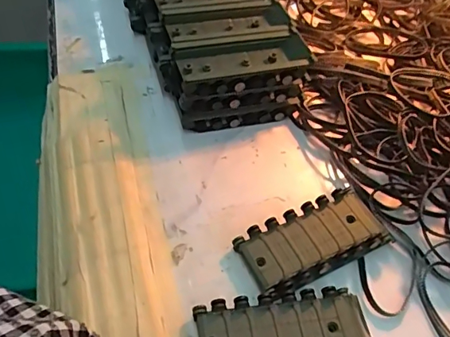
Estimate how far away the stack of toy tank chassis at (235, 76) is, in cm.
35.2
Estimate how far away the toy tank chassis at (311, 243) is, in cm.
28.5
